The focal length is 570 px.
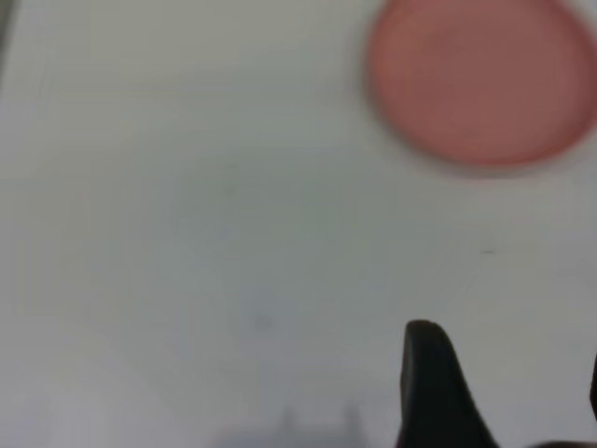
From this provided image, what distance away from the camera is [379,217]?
455 millimetres

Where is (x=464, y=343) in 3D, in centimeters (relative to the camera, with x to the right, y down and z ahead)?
(11.6, 8.2, 42.0)

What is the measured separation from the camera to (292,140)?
0.481 metres

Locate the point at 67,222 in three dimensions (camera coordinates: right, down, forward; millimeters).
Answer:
(-189, -7, 459)

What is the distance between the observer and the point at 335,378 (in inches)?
16.29

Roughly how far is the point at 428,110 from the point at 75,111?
301 mm

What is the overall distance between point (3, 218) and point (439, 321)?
0.351m

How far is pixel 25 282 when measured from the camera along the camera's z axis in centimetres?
44.4

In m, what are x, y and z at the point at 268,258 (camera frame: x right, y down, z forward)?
(-0.029, 0.021, 0.446)

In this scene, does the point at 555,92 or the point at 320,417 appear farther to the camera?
the point at 555,92

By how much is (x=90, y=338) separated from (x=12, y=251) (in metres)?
0.097

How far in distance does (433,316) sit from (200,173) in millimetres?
218

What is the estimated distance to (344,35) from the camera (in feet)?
1.692

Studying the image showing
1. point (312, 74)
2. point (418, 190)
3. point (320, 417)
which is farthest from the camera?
point (312, 74)

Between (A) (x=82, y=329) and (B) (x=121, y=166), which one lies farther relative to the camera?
(B) (x=121, y=166)

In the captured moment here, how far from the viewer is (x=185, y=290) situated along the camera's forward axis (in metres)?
0.439

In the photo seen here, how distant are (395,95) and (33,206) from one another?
1.024ft

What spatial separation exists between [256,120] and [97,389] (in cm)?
24.6

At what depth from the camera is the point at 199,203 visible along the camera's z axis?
0.463m

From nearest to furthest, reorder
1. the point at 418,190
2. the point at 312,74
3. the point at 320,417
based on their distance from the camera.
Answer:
the point at 320,417 → the point at 418,190 → the point at 312,74

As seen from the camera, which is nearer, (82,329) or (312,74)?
(82,329)

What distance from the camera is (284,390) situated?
41.2cm

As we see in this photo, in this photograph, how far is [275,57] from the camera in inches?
20.04
